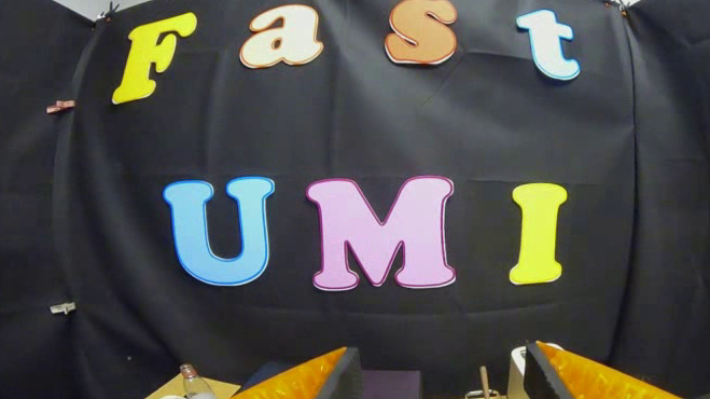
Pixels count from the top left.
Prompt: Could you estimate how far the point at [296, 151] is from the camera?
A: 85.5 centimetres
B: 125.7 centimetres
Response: A: 85.5 centimetres

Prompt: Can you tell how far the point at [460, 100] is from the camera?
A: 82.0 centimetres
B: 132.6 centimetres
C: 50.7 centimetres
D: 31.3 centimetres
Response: A: 82.0 centimetres

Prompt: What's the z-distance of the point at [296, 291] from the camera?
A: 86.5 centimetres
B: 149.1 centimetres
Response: A: 86.5 centimetres

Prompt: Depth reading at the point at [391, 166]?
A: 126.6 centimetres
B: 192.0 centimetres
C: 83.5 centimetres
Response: C: 83.5 centimetres

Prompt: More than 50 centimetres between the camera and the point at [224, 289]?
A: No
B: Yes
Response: B: Yes

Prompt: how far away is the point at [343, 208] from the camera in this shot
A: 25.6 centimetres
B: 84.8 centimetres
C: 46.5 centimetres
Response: B: 84.8 centimetres

